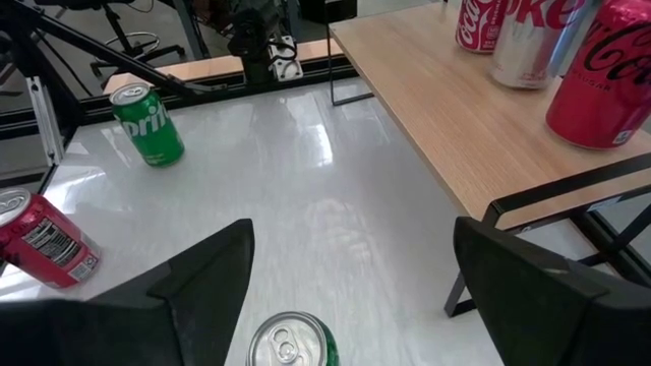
what is distance between the red-sided can at (480, 16) and the silver can at (541, 24)
In m, please. Roughly is fine. Answer in a sentence.
From the red-sided can at (480, 16) to the silver can at (541, 24) it is 0.09 m.
Judging by the image, how wide do you think the green can at (140, 113) is, in m? Roughly is fine. Answer in a sentence.
The estimated width of the green can at (140, 113) is 0.07 m.
I need the length of the green can at (140, 113). In m, please. Roughly is fine. Answer in a sentence.
The object referred to as the green can at (140, 113) is roughly 0.13 m long.
